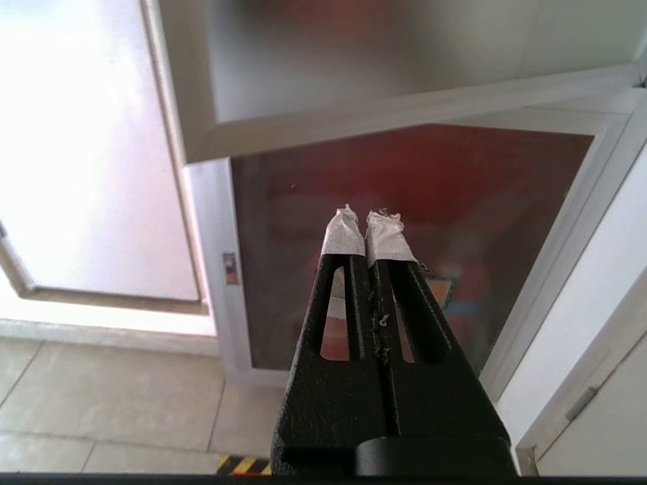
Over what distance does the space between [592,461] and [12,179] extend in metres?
1.312

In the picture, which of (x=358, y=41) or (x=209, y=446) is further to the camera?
(x=209, y=446)

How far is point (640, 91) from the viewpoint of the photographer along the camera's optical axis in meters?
0.554

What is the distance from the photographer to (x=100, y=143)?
0.940 metres

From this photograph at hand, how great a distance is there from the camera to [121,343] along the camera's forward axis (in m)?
1.312

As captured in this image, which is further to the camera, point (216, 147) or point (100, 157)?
point (100, 157)

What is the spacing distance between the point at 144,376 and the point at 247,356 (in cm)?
43.2

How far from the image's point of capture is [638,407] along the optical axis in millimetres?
597

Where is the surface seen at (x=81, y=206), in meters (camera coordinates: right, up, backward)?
(-0.589, 0.088, -1.054)

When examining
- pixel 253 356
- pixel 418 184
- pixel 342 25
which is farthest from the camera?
pixel 253 356

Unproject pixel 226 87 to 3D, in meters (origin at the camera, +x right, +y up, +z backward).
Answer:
(-0.080, 0.127, -0.353)

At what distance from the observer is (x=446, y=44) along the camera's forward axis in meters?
0.411

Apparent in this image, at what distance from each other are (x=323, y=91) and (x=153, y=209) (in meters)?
0.772

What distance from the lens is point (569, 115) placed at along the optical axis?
23.91 inches

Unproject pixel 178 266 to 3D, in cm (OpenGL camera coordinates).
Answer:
(-38.8, -6.3, -115.6)

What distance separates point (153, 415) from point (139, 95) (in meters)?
0.834

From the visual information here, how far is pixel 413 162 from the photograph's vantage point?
67.8 centimetres

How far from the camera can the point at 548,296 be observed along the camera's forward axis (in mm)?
793

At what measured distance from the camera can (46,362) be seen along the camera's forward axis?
1.281 metres

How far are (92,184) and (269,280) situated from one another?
501 mm

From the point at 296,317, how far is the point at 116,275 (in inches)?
22.69

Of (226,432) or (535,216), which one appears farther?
(226,432)

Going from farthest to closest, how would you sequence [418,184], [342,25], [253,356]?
[253,356] → [418,184] → [342,25]
